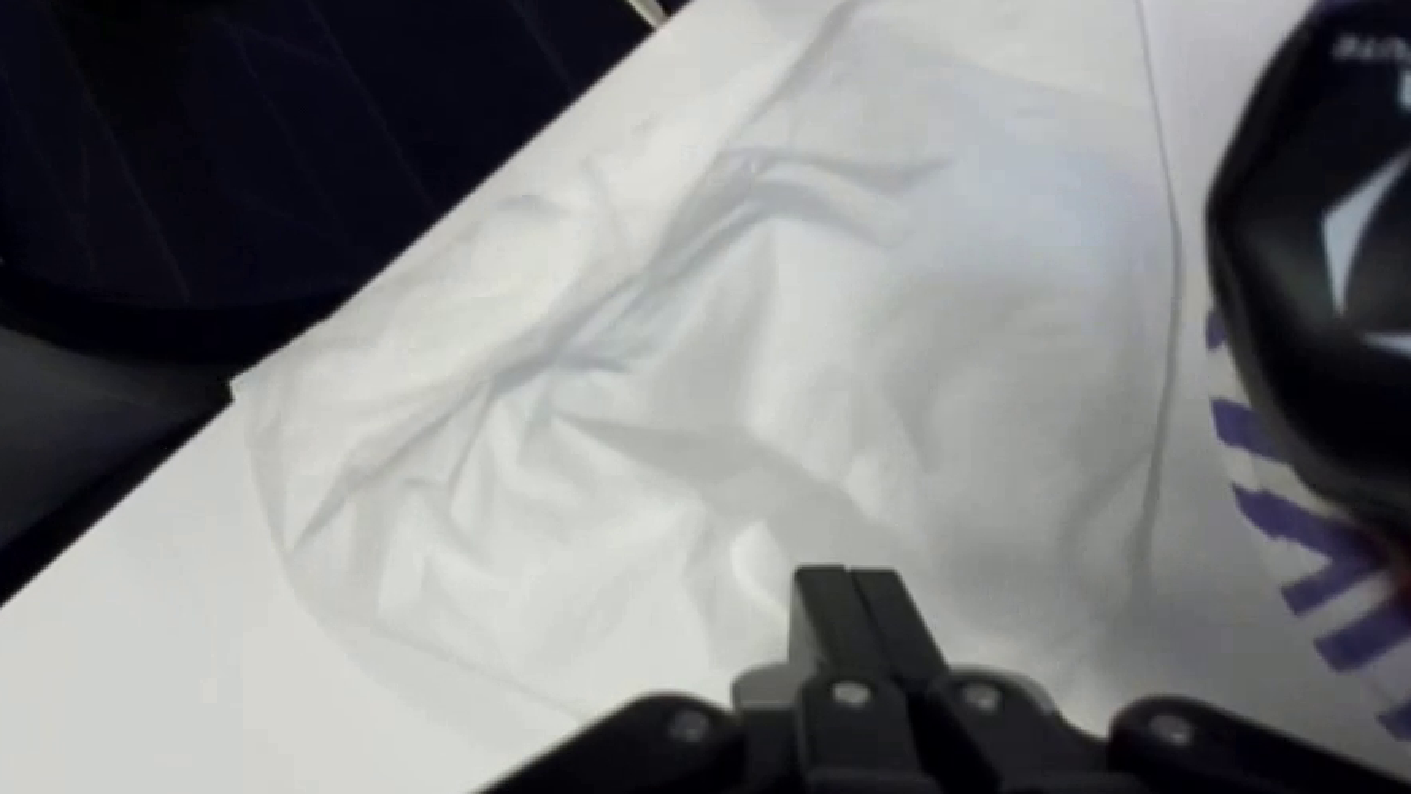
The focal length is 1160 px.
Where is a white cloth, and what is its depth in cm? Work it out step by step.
Pixel: (783, 351)
Opposite edges: (302, 340), (1169, 323)
Apparent span = √((1169 − 302)² + (340 − 323)²) = 867 px
Real span ≈ 17.8 cm
Depth = focal length × real span ÷ apparent span = 1160 × 17.8 ÷ 867 = 23.8 cm
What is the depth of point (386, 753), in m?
0.25
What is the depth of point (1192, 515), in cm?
18.8
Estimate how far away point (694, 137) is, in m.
0.23
